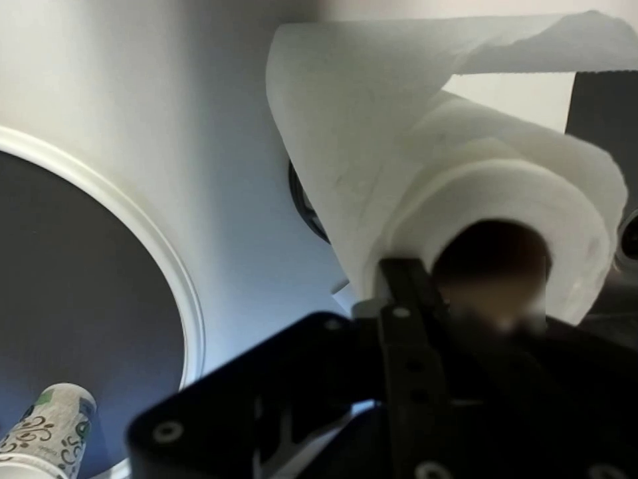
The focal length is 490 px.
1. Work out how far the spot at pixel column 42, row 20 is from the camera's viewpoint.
The spot at pixel column 42, row 20 is at a depth of 40 cm.
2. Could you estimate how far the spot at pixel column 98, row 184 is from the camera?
In camera coordinates, the spot at pixel column 98, row 184 has a depth of 44 cm.
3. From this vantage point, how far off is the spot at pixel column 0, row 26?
In camera coordinates, the spot at pixel column 0, row 26 has a depth of 40 cm.
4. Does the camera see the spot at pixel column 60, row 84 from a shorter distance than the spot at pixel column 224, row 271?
Yes.
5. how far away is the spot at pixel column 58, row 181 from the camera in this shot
The spot at pixel column 58, row 181 sits 44 cm from the camera.
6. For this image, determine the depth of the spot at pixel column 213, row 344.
The spot at pixel column 213, row 344 appears at a camera distance of 54 cm.
